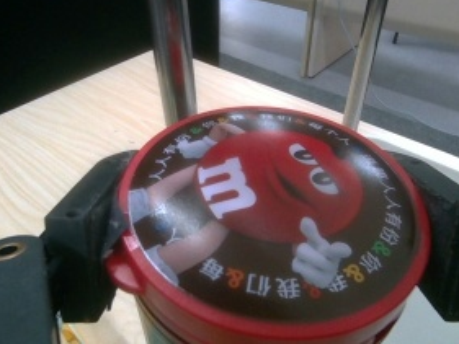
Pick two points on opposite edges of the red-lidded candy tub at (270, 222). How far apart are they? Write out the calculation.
True size ≈ 6.1 cm
Opposite edges: (129, 224), (427, 224)
Size in pixels = 427 − 129 = 298 px
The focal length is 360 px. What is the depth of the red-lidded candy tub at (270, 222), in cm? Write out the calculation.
Distance = focal length × true size ÷ size in pixels = 360 × 6.1 ÷ 298 = 7.4 cm
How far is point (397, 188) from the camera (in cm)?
8.0
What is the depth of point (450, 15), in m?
1.34
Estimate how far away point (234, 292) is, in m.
0.06
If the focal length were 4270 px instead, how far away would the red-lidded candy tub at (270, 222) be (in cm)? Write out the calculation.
Distance = focal length × true size ÷ size in pixels = 4270 × 6.1 ÷ 298 = 87.4 cm
